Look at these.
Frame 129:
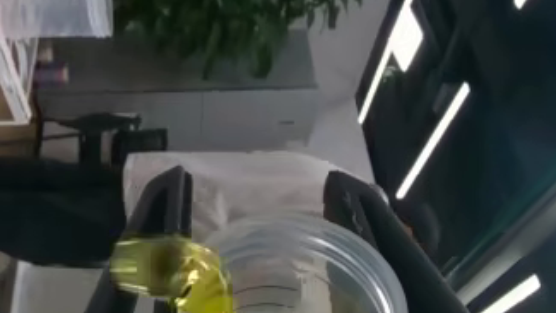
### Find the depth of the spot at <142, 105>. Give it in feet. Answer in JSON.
{"answer_ft": 11.0}

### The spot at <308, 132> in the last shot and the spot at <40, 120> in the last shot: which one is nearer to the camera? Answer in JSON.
{"answer": "spot at <40, 120> in the last shot"}

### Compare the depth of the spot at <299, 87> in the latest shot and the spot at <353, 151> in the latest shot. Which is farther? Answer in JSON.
{"answer": "spot at <353, 151> in the latest shot"}

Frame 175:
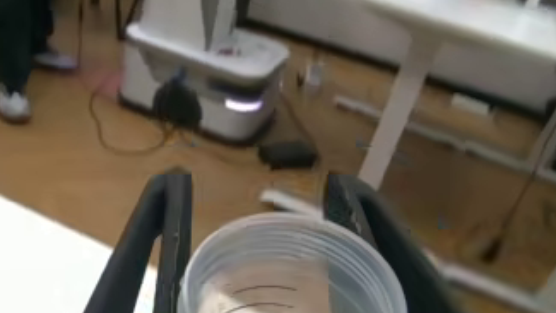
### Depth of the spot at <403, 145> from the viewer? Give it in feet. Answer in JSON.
{"answer_ft": 7.9}

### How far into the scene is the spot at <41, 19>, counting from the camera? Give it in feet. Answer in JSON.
{"answer_ft": 7.0}

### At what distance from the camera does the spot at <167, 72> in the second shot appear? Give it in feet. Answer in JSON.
{"answer_ft": 6.7}

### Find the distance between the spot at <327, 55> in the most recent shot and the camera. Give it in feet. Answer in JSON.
{"answer_ft": 10.6}

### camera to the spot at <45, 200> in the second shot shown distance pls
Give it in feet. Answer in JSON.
{"answer_ft": 5.1}

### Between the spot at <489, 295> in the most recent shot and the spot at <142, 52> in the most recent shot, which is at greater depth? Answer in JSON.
{"answer": "spot at <142, 52> in the most recent shot"}

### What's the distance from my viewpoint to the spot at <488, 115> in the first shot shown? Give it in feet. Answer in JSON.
{"answer_ft": 14.2}

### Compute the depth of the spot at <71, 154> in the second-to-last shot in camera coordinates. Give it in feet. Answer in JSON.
{"answer_ft": 10.6}

